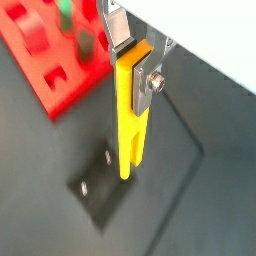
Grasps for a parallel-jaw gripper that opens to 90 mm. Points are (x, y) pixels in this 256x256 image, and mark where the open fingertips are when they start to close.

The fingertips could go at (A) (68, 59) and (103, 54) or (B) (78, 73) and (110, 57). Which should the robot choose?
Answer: A

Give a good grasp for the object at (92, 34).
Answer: [[68, 44], [99, 52]]

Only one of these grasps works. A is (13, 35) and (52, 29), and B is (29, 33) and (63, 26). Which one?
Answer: A

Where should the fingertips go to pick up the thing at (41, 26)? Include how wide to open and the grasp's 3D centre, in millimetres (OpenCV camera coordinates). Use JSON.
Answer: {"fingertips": [[15, 39], [52, 33]], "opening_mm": 69, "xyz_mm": [-184, -140, 315]}

